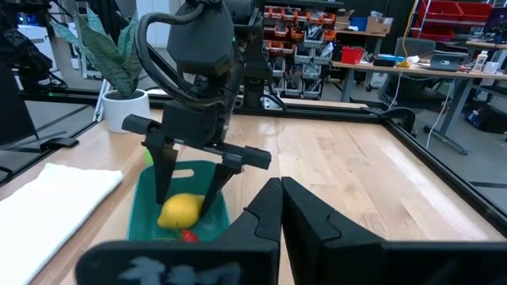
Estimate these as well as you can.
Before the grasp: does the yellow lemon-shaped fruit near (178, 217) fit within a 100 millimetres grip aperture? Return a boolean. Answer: true
